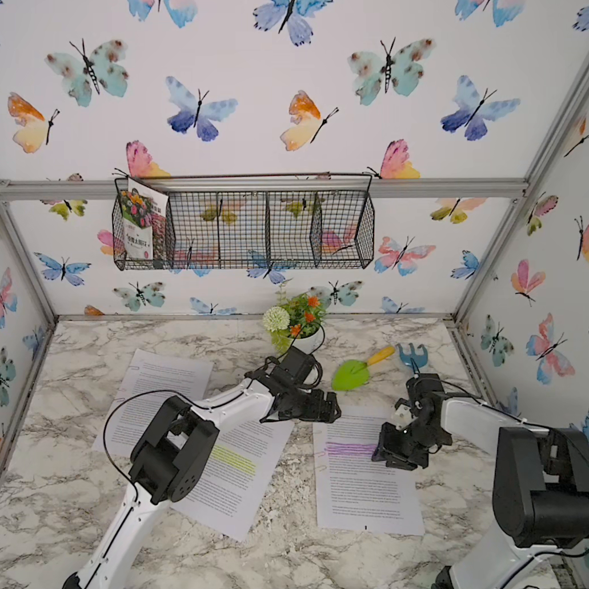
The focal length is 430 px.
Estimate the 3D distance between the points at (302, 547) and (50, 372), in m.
0.745
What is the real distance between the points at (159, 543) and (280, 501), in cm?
25.7
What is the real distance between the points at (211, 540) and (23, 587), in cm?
35.7
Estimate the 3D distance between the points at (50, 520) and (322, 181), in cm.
92.3
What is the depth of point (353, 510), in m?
0.881
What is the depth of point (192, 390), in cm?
107.1
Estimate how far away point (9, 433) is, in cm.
105.2
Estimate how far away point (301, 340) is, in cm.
103.5
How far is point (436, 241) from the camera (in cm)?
106.7
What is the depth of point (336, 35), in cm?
75.8
